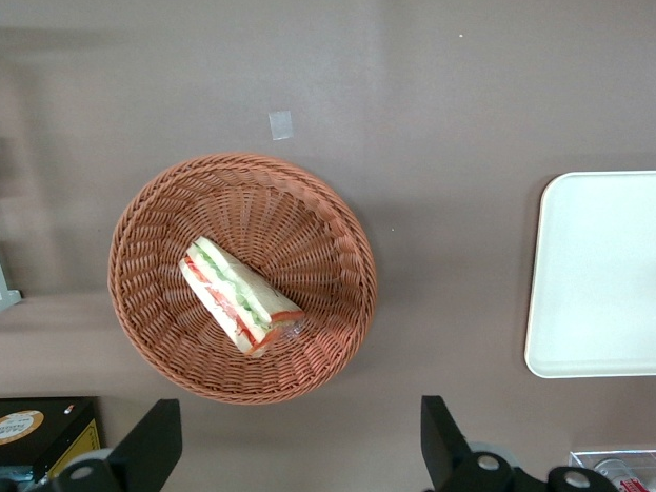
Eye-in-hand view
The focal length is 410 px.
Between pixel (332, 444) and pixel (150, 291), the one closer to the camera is pixel (150, 291).
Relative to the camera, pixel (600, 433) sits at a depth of 22.0 inches.
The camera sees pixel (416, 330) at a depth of 20.5 inches.
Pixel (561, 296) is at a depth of 19.8 inches.
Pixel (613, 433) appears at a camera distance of 21.9 inches.
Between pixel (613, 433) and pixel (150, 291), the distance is 25.4 inches.
